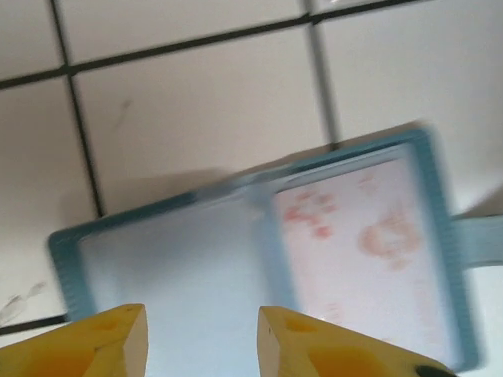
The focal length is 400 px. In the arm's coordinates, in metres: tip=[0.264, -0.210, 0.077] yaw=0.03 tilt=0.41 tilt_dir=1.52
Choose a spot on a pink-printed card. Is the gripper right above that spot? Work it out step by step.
Pink-printed card: pixel (365, 273)
Spot straight below the gripper: (194, 253)
Error right in the image ≈ 0.071 m
Error up in the image ≈ -0.008 m
Image right, in the arm's axes = (cos(yaw), sin(yaw)) = (cos(0.03), sin(0.03)) = (1.000, 0.030)
Image up, in the arm's axes = (-sin(yaw), cos(yaw)) = (-0.030, 1.000)
Move = error right × image right + error up × image up = 0.071 × (1.000, 0.030) + (-0.008) × (-0.030, 1.000) = (0.071, -0.006) m
New position = tip + move = (0.264, -0.210) + (0.071, -0.006) = (0.335, -0.216) m
Length of the move = √(0.071² + (-0.006)²) = 0.071 m
Lined up (within 0.02 m)? 0.071 ≥ 0.02, so no
